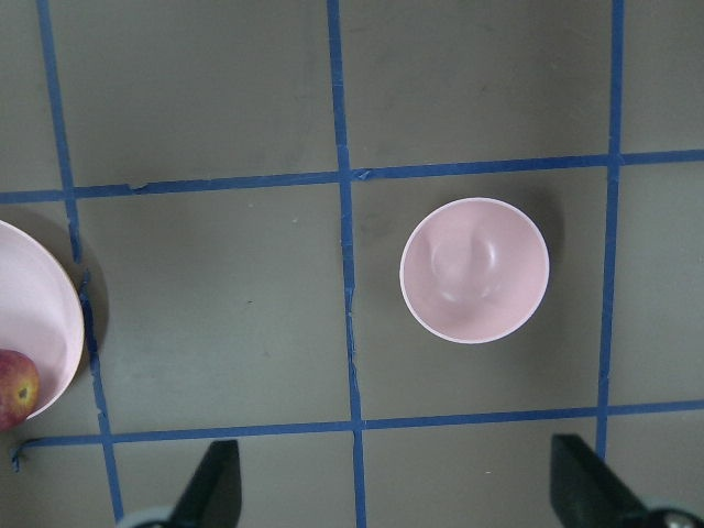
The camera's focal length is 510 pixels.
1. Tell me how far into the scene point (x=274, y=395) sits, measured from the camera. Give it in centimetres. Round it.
Roughly 48 cm from the viewpoint.
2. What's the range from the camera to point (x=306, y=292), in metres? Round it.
Close to 0.46 m.
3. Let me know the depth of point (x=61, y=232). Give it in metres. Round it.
0.45 m from the camera.
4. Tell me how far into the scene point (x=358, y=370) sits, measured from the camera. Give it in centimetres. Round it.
48 cm or so.
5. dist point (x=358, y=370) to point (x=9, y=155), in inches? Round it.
Roughly 14 in.
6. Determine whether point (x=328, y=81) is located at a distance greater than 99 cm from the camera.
No.
